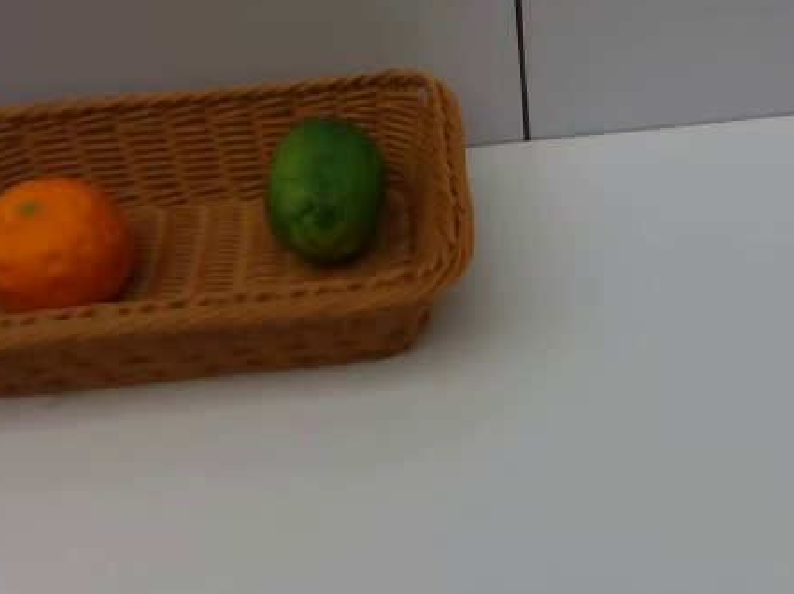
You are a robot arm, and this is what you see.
Query: What does the green lime-like fruit measure across? Measure in cm. Leave out the unit.
Result: 5.3
Query: What's the camera depth reading for the green lime-like fruit? Measure in cm. Leave out the unit.
Result: 49.0
